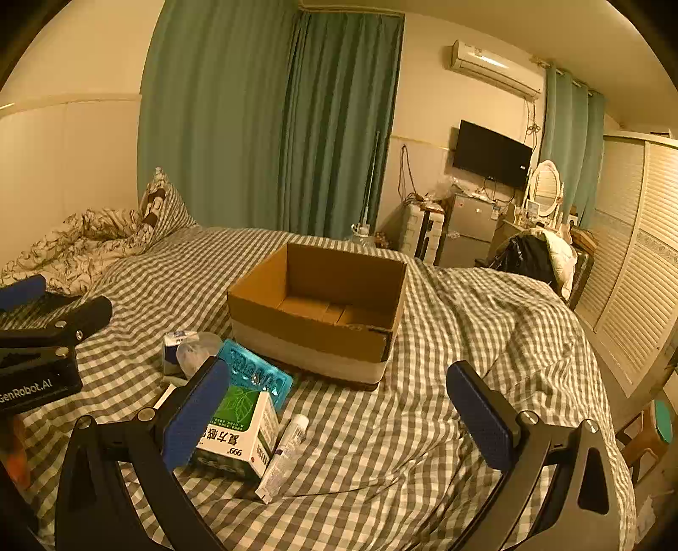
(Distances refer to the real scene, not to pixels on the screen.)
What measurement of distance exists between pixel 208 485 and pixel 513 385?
420 millimetres

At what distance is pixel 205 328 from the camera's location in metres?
0.404

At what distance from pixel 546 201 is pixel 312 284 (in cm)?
245.6

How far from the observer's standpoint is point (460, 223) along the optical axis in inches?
69.45

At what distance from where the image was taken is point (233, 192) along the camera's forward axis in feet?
4.919

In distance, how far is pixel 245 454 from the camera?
17.1 centimetres

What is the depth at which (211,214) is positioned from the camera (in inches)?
51.92

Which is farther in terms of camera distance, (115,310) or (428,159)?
(428,159)

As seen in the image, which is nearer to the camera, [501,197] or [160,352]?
[160,352]

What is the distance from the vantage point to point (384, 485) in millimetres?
219

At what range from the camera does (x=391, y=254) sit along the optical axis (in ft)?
2.341

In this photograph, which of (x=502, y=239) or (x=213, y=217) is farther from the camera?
(x=502, y=239)

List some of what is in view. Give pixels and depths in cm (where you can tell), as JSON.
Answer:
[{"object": "clear round container", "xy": [197, 350]}, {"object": "white tube", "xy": [284, 454], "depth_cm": 22.3}, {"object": "green medicine box", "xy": [237, 432], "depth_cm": 18.7}, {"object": "rumpled blanket", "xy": [509, 314], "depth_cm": 46.2}, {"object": "small fridge", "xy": [470, 229], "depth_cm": 176.9}, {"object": "small blue-white pack", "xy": [172, 346], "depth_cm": 28.1}]

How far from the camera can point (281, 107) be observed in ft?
6.073

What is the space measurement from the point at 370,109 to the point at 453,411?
229.0cm

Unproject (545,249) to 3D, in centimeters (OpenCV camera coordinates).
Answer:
(104.8, -18.3, 101.7)

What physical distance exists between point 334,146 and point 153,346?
2.205m

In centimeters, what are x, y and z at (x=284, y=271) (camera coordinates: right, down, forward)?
(-10.1, -2.5, 48.2)
